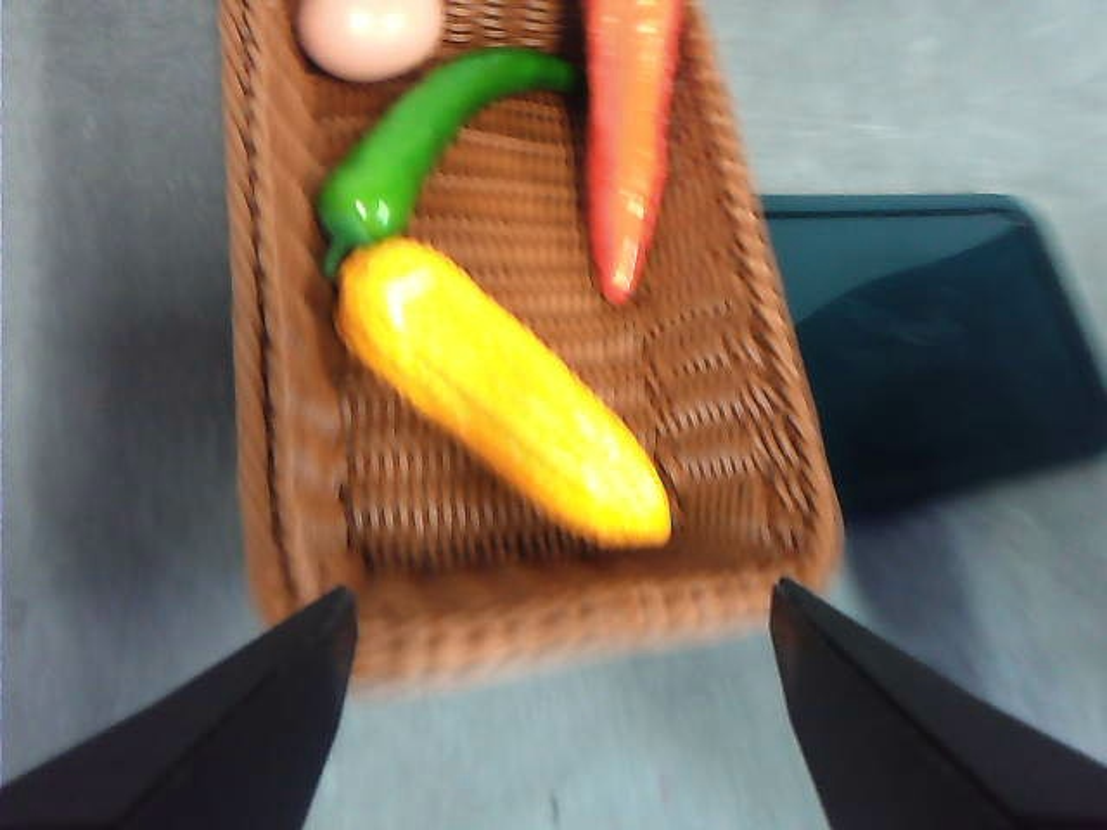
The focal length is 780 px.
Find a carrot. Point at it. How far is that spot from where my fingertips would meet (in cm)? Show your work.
Where the fingertips would meet: at (572, 604), depth ≈ 12.3 cm
Carrot: at (632, 130), depth ≈ 32.8 cm
Ahead = object depth - fingertip depth = 32.8 - 12.3 = 20.5 cm
Right of the fingertips ≈ 2.6 cm
Down from the fingertips ≈ -14.9 cm
Distance = √(ahead² + right² + down²) = √(20.5² + 2.6² + (-14.9)²) = 25.5 cm
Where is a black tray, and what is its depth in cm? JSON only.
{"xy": [934, 346], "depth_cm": 42.4}
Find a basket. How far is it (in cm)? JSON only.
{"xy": [727, 398], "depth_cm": 31.0}
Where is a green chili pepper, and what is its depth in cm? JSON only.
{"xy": [417, 146], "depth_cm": 30.1}
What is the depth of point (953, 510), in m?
0.391
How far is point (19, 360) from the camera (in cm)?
26.4
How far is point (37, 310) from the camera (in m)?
0.271
